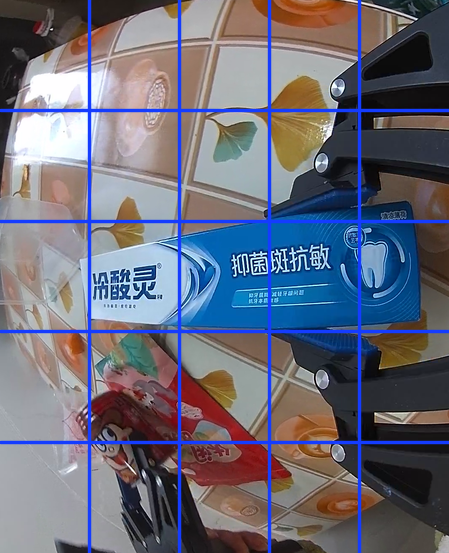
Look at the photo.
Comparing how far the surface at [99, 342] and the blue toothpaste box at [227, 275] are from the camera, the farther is the surface at [99, 342].
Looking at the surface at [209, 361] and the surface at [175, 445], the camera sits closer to the surface at [209, 361].
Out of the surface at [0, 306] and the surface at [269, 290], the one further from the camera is the surface at [0, 306].
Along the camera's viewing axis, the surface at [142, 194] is 17 cm out.
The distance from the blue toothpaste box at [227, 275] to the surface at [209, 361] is 10 cm.
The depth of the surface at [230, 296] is 11 cm.
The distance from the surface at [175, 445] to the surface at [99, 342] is 14 cm.
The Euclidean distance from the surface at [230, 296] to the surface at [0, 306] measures 90 cm.
